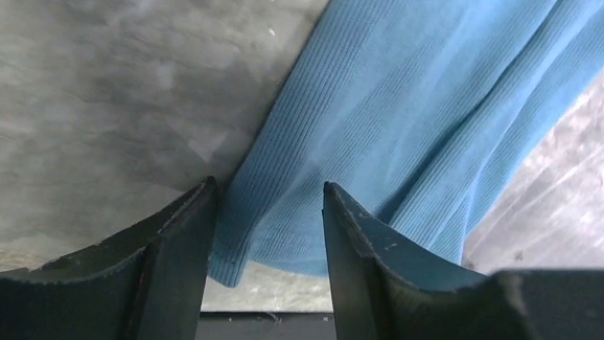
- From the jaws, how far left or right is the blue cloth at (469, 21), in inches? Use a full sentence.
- Laterally, the blue cloth lies away from the gripper tips by 2.9 in to the right.
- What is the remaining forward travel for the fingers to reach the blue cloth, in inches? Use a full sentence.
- Counting only the direction the gripper points, the blue cloth is ahead of the jaw tips by 2.0 in.
